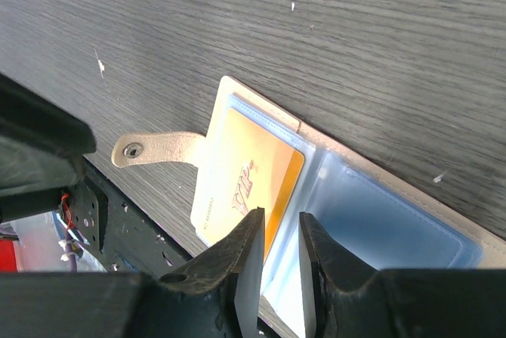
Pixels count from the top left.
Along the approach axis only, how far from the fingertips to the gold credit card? 3.1 centimeters
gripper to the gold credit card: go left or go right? left
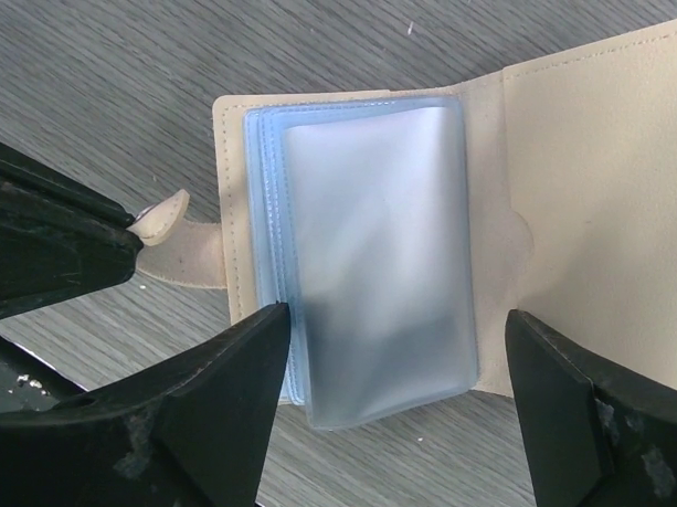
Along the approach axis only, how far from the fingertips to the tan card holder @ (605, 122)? 2.5 centimeters
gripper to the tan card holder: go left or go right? right
